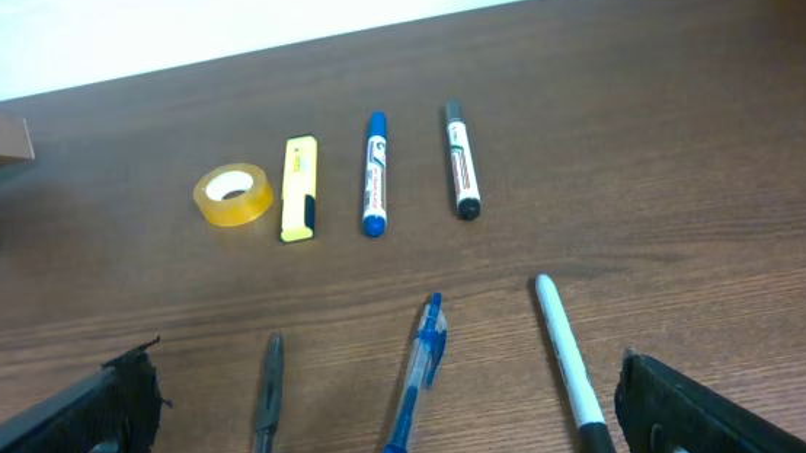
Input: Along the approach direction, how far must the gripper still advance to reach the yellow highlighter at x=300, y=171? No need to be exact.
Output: 27 cm
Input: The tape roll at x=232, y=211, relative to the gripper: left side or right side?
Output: Left
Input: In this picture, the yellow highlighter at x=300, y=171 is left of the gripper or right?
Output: Left
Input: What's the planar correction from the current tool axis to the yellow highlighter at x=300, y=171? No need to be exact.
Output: 7 cm left, 6 cm down
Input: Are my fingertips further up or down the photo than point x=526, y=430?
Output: Up
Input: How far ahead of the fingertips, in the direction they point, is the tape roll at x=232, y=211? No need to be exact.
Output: 24 cm
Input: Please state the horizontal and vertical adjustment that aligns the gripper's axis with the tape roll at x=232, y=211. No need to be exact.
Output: 12 cm left, 8 cm down
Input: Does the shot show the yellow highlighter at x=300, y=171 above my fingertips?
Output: Yes
